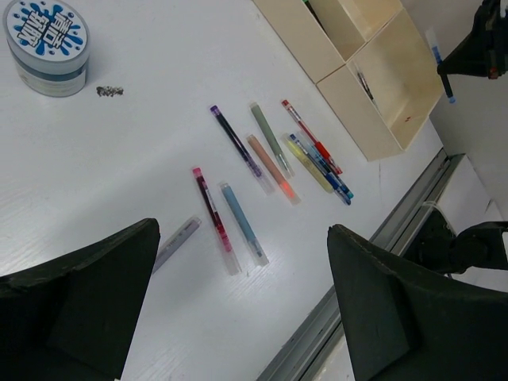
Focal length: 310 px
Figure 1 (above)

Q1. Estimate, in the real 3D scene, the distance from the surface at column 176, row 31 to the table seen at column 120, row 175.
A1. 8 inches

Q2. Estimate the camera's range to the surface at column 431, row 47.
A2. 25 inches

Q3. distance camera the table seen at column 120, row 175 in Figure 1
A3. 14 inches

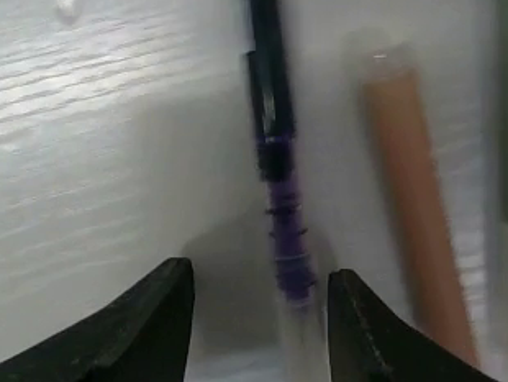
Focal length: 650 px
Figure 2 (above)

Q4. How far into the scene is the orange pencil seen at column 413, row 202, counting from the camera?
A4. 6 inches

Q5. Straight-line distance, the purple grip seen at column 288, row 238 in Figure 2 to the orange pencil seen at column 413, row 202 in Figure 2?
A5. 1 inch

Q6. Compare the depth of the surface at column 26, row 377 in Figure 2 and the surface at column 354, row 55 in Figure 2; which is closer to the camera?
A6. The surface at column 26, row 377 in Figure 2

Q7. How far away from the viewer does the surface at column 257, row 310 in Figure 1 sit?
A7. 16 inches

